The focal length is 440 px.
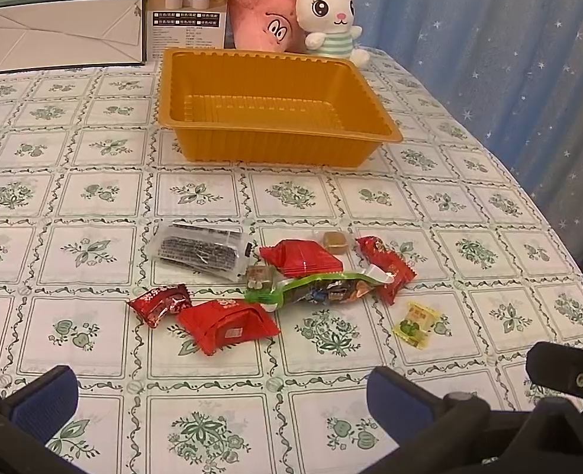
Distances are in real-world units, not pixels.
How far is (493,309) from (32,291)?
1.404ft

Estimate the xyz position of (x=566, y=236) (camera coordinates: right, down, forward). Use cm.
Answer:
(88.2, -1.4, 120.8)

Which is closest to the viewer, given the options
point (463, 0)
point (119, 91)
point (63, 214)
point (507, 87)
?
point (63, 214)

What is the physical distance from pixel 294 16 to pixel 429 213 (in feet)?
1.40

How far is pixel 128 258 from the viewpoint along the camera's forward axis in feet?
1.21

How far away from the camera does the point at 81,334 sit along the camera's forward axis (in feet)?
1.00

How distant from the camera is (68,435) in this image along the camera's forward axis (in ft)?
0.81

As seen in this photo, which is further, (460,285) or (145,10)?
(145,10)

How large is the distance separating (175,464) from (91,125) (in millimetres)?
426

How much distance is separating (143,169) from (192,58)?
19.6 centimetres

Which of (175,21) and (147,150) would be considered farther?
(175,21)

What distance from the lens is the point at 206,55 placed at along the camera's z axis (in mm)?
561

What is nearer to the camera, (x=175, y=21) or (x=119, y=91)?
(x=119, y=91)

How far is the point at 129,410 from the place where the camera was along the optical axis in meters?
0.27

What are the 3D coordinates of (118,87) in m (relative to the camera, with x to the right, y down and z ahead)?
(-0.248, -0.226, 0.593)

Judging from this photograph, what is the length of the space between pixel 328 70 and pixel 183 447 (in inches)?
20.89

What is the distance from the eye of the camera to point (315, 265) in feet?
1.17

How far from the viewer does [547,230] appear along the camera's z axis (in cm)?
53.0

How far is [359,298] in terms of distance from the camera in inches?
15.16

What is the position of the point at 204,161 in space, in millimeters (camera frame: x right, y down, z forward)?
(-97, -86, 490)

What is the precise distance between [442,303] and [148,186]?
1.042ft

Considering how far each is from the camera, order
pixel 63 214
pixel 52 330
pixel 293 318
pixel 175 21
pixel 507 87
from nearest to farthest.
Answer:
pixel 52 330
pixel 293 318
pixel 63 214
pixel 175 21
pixel 507 87

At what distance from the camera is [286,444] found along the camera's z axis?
27.6 centimetres
